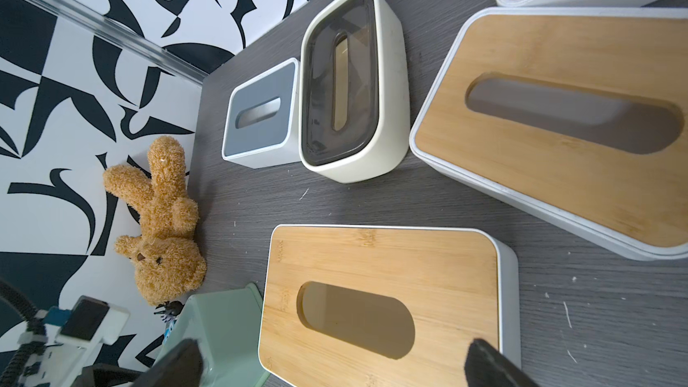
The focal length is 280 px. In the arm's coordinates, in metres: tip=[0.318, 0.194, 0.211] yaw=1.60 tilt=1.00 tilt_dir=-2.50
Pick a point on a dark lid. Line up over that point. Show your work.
Dark lid: pixel (339, 82)
Going straight down, the gripper lands at: (449, 323)
Gap right in the picture ≈ -0.105 m
Gap up in the picture ≈ 0.225 m
Picture right, in the arm's axes = (cos(yaw), sin(yaw)) = (cos(1.60), sin(1.60)) = (-0.029, 1.000)
Picture up, in the arm's axes = (-sin(yaw), cos(yaw)) = (-1.000, -0.029)
Move = gap right · picture right + gap up · picture up = -0.105 · (-0.029, 1.000) + 0.225 · (-1.000, -0.029) = (-0.222, -0.112) m
Goal = tip + move = (0.318, 0.194) + (-0.222, -0.112) = (0.096, 0.082) m
Length of the move = √((-0.222)² + (-0.112)²) = 0.249 m
Lined up already (within 0.02 m)? 0.249 ≥ 0.02, so no
